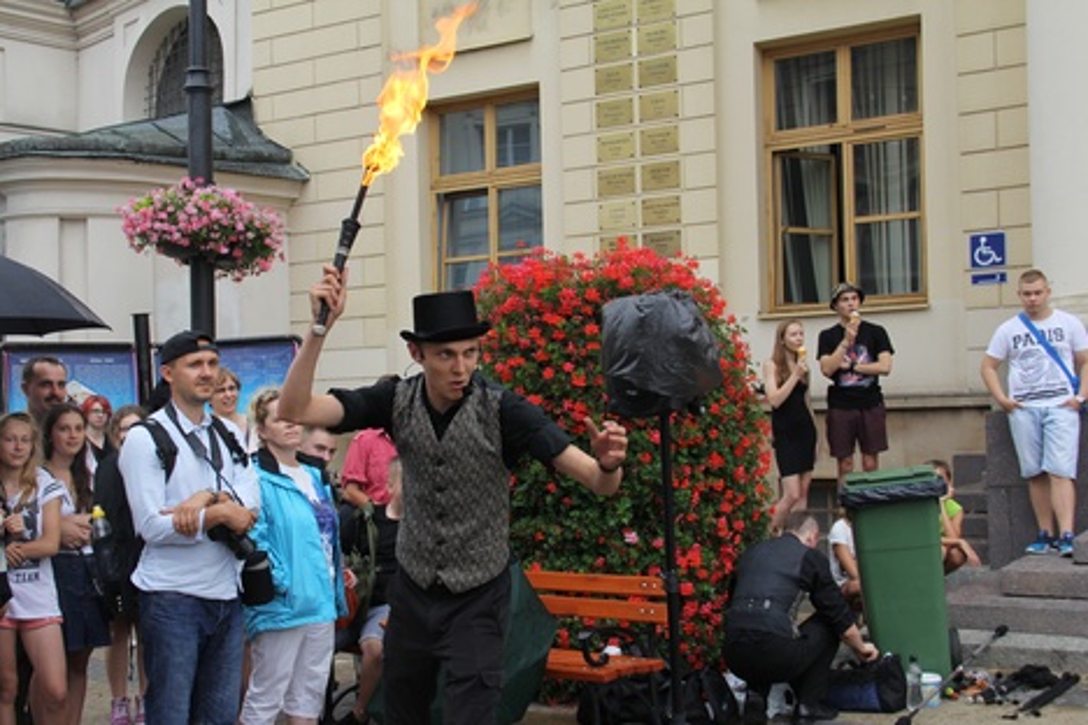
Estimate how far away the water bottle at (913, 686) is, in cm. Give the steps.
Opposite edges: (913, 657), (914, 707)
Actual size ≈ 27.5 cm
Size in the image = √((914 - 913)² + (707 - 657)²) = 50 px
Focal length ≈ 1390 px
Depth = focal length · actual size / size in the image = 1390 · 27.5 / 50 = 764.5 cm
